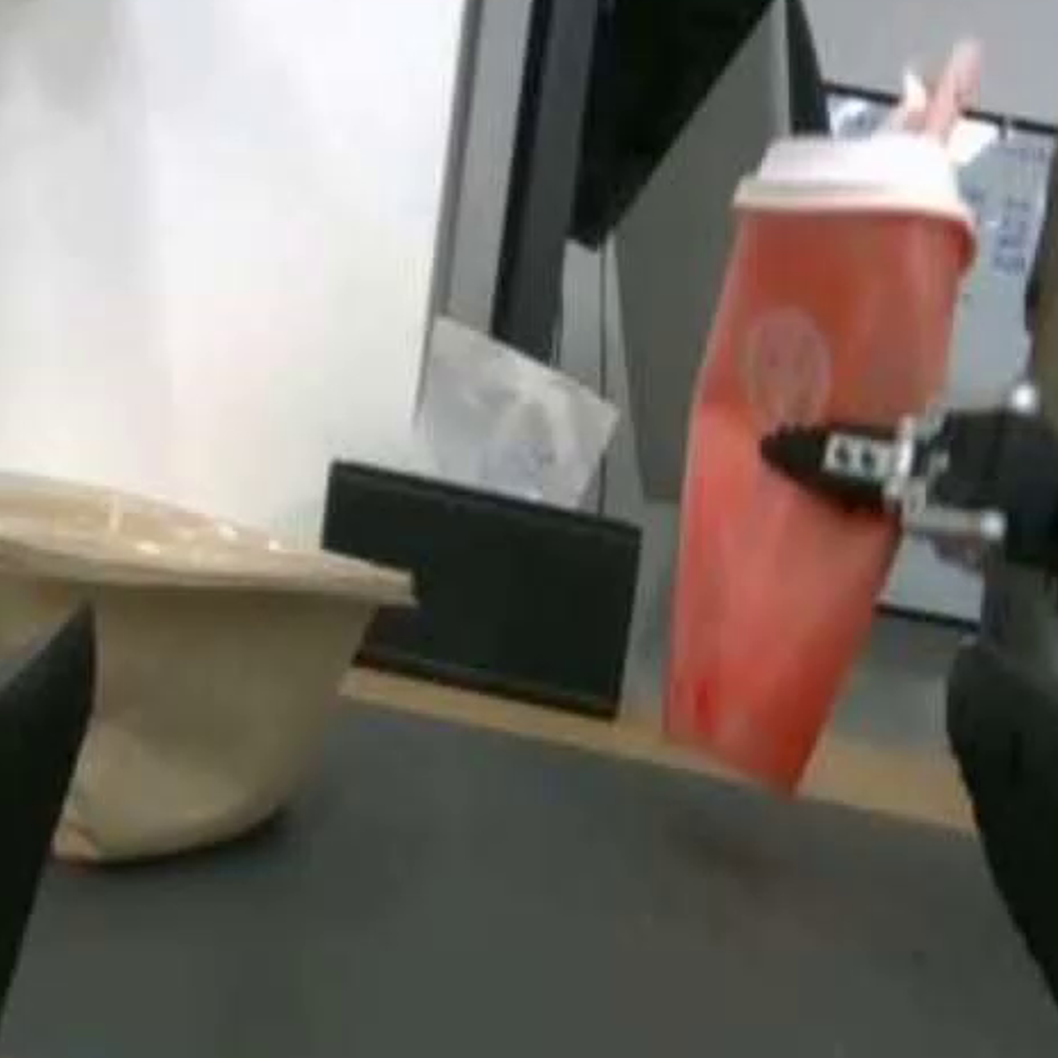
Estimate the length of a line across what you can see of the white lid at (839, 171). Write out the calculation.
Actual span ~ 6.6 cm
Opposite edges: (760, 165), (956, 182)
Apparent span = sqrt((956 - 760)**2 + (182 - 165)**2) = 197 px
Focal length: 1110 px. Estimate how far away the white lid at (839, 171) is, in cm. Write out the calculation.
Depth = focal length * actual span / apparent span = 1110 * 6.6 / 197 = 37.2 cm
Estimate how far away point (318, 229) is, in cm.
83.9
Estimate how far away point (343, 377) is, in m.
0.846
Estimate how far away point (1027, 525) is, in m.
0.346
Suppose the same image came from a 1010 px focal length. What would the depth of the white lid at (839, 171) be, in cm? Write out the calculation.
Depth = focal length * actual span / apparent span = 1010 * 6.6 / 197 = 33.8 cm
